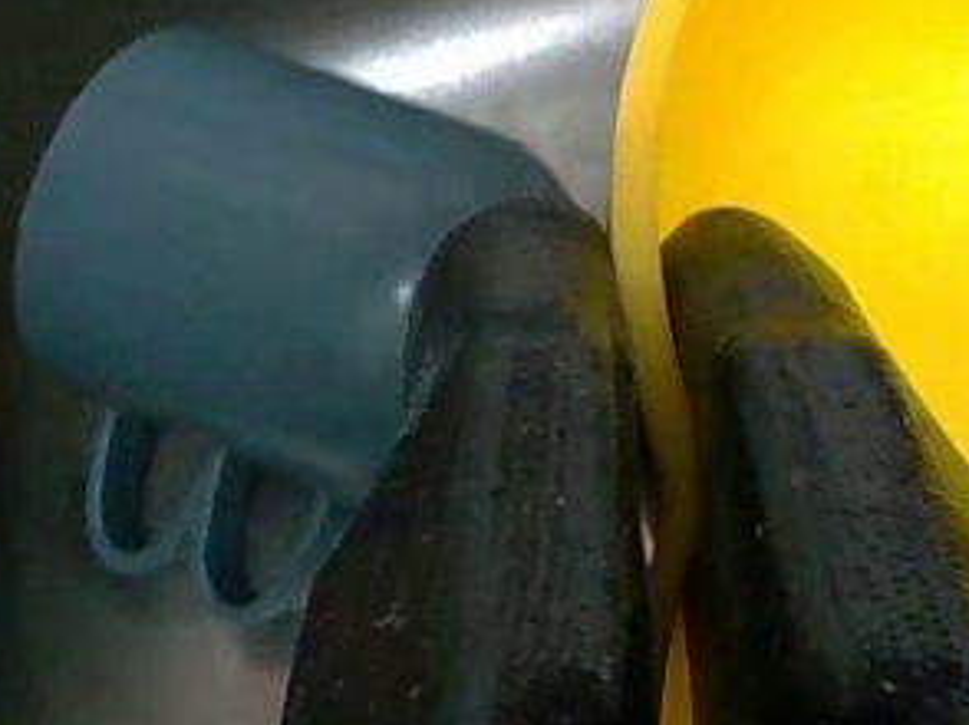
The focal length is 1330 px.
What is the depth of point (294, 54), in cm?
31.5
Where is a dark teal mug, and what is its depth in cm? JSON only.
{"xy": [238, 268], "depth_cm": 24.2}
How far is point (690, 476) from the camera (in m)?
0.079
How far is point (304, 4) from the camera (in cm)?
31.3
